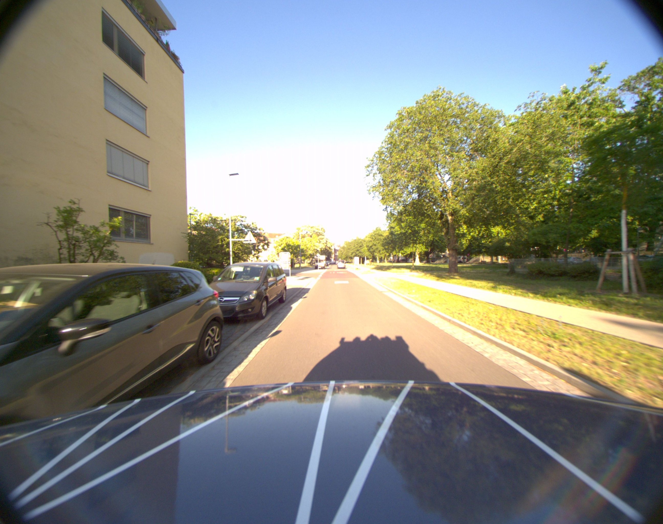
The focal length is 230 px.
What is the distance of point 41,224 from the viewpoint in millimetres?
7636

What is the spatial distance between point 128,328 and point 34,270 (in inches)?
352

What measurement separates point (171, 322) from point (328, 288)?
11.7 meters

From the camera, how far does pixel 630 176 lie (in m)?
6.58

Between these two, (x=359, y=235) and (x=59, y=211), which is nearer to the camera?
(x=59, y=211)

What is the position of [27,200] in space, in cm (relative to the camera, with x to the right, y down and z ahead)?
(-961, -200, 733)

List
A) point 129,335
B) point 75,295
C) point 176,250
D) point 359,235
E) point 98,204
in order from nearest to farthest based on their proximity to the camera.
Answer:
point 75,295 < point 129,335 < point 98,204 < point 176,250 < point 359,235

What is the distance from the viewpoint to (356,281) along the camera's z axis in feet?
62.8

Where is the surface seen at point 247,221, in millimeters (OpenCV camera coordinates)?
(-14608, -7412, 39949)

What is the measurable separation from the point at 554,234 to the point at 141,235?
35.0 m

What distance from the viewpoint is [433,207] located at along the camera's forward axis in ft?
58.7

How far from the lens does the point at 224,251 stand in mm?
14821

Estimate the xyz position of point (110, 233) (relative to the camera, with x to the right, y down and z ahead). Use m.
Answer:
(-7.69, -1.08, 8.06)

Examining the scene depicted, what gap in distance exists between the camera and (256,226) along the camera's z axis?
135ft

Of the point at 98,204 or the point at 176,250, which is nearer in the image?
the point at 98,204

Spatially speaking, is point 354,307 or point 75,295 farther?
point 354,307

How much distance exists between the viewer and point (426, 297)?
9967 mm

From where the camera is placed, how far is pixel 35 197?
7.52 metres

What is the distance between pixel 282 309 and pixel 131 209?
900 cm

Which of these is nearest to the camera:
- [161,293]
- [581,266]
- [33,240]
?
[161,293]

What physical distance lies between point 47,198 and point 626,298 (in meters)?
18.7

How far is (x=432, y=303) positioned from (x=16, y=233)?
45.3 ft

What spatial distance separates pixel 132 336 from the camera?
2301mm
